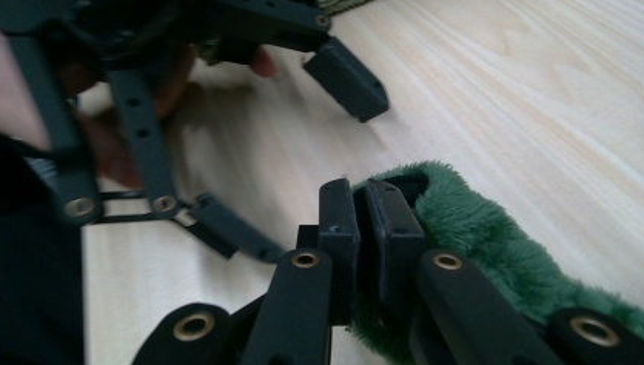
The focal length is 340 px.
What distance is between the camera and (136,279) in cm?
14.9

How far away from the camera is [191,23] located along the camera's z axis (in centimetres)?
13.0

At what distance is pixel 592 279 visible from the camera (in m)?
0.118

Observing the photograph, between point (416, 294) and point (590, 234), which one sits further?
point (590, 234)

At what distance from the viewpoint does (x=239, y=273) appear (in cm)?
14.3

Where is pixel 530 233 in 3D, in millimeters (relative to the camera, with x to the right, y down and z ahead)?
(82, 20, 130)

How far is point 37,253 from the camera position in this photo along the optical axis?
248 millimetres

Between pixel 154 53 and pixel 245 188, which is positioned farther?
pixel 245 188

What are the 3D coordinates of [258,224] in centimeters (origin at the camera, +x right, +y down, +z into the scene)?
(-2.9, 1.9, 15.4)

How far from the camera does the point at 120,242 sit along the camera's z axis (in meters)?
0.161

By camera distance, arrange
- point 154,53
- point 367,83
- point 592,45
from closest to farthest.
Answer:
point 154,53
point 367,83
point 592,45

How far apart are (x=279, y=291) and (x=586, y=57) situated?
0.199 meters

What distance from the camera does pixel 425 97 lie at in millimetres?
175

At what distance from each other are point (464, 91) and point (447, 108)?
0.048ft

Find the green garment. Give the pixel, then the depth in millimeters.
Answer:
[473,228], 87 millimeters

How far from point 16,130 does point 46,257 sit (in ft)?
0.569

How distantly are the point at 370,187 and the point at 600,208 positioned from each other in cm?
10.3

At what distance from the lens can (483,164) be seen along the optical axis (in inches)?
5.88
